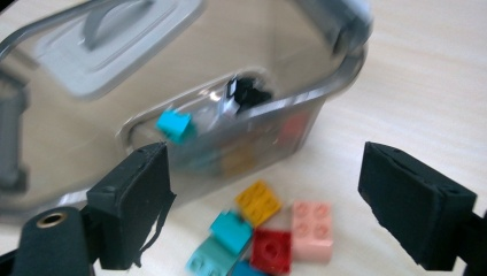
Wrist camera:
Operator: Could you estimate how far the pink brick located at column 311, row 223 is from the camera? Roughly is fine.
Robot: approx. 21 centimeters
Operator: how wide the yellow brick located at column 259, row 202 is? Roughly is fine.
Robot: approx. 3 centimeters
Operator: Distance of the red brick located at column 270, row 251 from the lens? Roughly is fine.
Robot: approx. 20 centimeters
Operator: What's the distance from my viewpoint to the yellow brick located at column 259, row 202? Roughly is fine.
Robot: approx. 22 centimeters
